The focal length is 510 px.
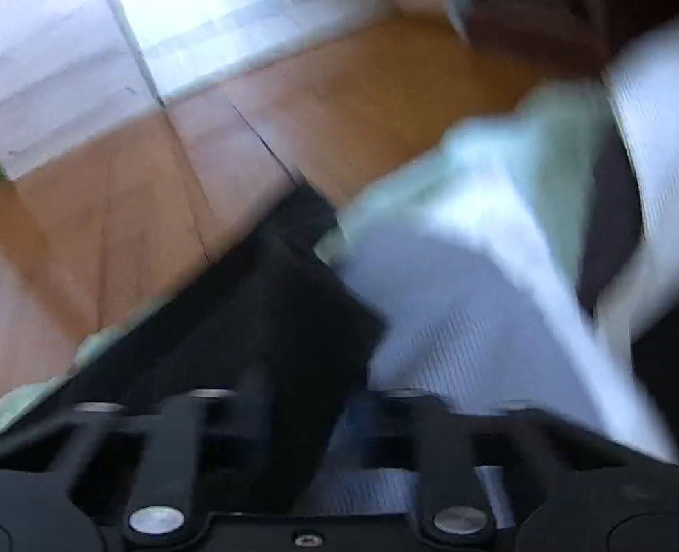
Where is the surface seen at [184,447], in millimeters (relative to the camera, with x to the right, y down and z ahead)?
(-23, 26, 73)

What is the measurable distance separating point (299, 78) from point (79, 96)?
21.70 inches

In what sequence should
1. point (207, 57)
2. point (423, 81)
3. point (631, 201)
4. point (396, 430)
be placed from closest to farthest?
point (396, 430) → point (631, 201) → point (423, 81) → point (207, 57)

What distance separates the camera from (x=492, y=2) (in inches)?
29.79

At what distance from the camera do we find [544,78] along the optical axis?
2.303 feet

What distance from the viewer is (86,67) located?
3.469 feet

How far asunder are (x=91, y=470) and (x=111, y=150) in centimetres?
112.0

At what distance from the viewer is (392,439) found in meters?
0.088

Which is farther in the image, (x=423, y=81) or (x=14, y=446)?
(x=423, y=81)

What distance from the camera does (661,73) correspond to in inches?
9.21

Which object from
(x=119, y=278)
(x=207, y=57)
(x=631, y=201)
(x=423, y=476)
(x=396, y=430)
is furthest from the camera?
(x=207, y=57)

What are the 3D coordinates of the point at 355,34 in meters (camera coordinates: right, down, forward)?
(0.045, -0.595, 1.183)

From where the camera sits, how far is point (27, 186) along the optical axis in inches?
41.99

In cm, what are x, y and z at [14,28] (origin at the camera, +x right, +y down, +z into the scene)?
(-76.0, -58.0, 93.7)

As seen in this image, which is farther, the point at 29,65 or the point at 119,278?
the point at 29,65

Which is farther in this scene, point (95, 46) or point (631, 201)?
point (95, 46)

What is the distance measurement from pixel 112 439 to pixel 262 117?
0.873 meters

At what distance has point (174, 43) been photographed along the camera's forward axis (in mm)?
1108

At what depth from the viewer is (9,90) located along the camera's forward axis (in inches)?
39.66

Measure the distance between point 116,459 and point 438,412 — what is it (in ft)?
0.183

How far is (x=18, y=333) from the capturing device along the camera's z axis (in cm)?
56.9

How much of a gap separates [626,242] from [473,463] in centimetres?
26.7

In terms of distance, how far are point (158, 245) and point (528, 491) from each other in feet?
2.059
